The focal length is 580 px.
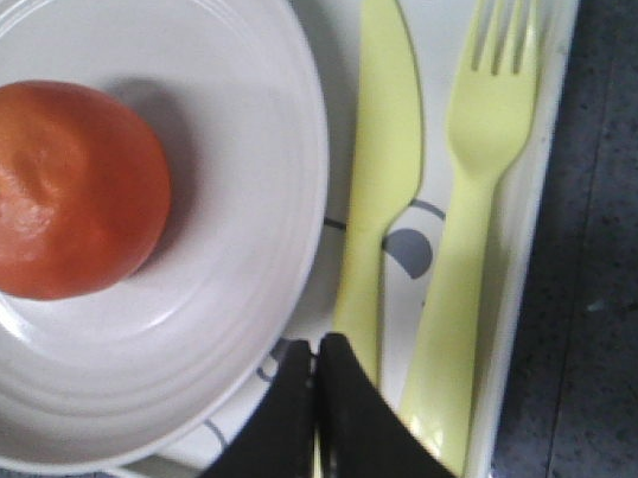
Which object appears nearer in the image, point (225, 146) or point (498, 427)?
point (498, 427)

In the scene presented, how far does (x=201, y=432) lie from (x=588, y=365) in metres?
0.129

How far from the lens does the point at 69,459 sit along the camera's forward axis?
0.191 metres

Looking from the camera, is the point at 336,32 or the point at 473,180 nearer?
the point at 473,180

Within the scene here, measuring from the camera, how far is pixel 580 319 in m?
0.179

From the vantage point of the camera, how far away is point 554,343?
0.180 meters

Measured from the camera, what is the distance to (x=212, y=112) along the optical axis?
8.44 inches

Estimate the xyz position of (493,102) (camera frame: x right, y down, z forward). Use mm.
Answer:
(54, -42, 180)

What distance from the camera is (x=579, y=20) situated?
0.184m

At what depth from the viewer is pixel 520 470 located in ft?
0.594

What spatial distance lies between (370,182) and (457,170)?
1.10 inches

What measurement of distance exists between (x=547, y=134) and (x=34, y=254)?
0.505 feet

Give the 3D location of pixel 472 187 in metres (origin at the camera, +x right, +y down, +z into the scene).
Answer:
(0.047, -0.016, 0.180)

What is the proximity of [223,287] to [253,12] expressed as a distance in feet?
0.330

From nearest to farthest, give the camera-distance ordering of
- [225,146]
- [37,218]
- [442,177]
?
[37,218] → [442,177] → [225,146]

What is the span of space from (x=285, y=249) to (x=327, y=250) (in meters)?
0.015

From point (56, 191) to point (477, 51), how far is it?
0.133 m

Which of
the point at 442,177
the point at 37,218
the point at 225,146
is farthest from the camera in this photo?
the point at 225,146

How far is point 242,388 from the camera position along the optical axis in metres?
0.205

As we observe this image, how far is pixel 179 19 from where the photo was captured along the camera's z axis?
0.221 metres

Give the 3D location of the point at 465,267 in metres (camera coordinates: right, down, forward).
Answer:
(0.045, 0.009, 0.179)

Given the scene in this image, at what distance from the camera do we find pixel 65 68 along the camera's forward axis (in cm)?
23.4
